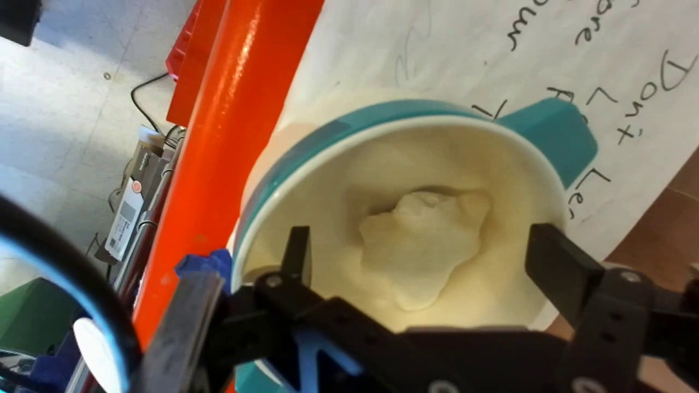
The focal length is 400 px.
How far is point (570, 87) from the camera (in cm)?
18.8
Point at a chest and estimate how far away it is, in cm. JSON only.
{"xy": [218, 148], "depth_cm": 17.6}
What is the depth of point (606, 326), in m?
0.087
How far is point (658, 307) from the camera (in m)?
0.110
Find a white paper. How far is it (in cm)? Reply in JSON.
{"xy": [360, 60], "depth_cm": 16.2}
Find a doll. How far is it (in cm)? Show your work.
Pixel: (424, 246)
Edge pixels: (375, 286), (456, 196)
Apparent size = √((456 − 375)² + (286 − 196)²) = 121 px
Real size ≈ 5.9 cm
Depth = focal length × real size / apparent size = 400 × 5.9 / 121 = 19.5 cm
